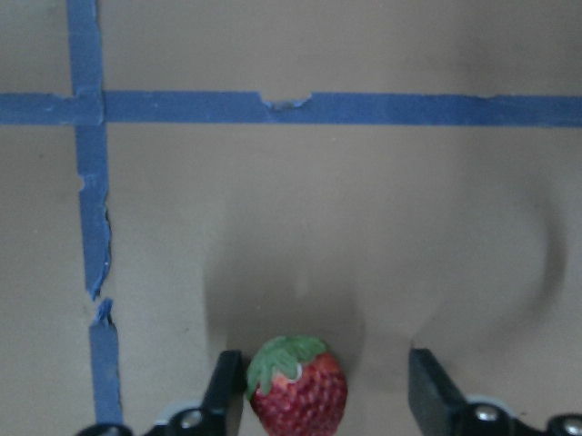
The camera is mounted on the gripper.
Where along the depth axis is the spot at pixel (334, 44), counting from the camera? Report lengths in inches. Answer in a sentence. Measured from the camera, the spot at pixel (334, 44) is 5.2 inches away.
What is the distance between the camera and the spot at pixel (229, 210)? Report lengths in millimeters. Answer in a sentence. Seen from the camera, the spot at pixel (229, 210) lies at a depth of 139 millimeters.
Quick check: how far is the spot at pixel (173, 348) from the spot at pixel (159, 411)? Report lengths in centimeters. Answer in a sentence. In the real scene, the spot at pixel (173, 348) and the spot at pixel (159, 411) are separated by 2.5 centimeters, point to point.
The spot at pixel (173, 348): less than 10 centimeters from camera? Nope.
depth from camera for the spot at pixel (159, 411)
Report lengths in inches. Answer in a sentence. From the viewpoint of this photo, the spot at pixel (159, 411) is 6.0 inches away.
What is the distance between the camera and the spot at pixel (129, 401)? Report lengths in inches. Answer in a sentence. The z-distance from the camera to the spot at pixel (129, 401) is 5.9 inches.
